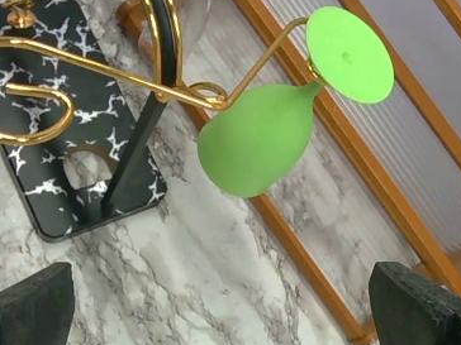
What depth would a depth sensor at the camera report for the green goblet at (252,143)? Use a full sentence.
The scene depth at the green goblet at (252,143) is 15.7 inches.
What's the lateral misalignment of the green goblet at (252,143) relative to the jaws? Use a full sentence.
Compared with the fingertips, the green goblet at (252,143) sits off to the side by 0.6 inches right.
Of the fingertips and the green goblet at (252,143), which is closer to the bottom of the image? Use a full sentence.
The fingertips are closer to the bottom edge than the green goblet at (252,143).
